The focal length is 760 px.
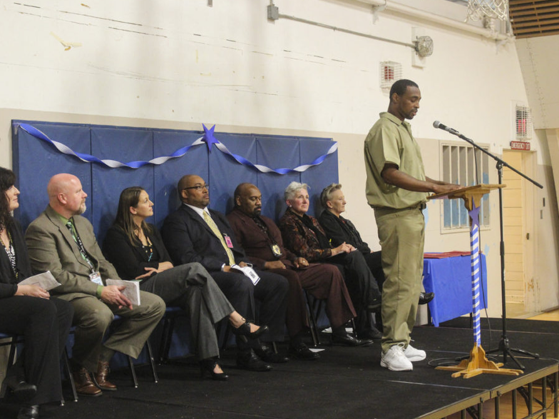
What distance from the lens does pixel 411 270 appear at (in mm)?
4248

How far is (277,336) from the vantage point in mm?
4766

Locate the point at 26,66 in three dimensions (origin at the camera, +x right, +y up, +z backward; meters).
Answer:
(-1.46, 0.82, -4.39)

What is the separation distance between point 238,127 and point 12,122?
191 centimetres

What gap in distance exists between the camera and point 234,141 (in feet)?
18.3

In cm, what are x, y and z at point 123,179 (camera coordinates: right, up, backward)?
(-99, 19, -480)

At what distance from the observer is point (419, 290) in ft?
14.2

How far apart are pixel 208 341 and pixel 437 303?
277cm

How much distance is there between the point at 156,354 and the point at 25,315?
155 centimetres

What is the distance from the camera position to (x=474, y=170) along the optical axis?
28.1 feet

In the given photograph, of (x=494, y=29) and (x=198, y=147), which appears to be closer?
(x=198, y=147)

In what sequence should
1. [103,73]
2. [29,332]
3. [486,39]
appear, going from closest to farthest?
[29,332] < [103,73] < [486,39]

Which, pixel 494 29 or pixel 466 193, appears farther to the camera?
pixel 494 29

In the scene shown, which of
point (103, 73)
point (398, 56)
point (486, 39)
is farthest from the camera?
point (486, 39)

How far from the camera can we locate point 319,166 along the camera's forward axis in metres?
6.33

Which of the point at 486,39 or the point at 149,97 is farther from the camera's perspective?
the point at 486,39

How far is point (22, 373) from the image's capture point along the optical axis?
3.91 m

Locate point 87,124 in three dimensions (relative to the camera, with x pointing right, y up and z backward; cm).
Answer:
(-118, 53, -469)

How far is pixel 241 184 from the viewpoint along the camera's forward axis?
5407 millimetres

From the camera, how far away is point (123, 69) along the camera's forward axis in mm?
4964

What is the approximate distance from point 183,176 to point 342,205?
5.01 ft

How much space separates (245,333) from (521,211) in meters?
6.25

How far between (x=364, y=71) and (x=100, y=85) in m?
2.94
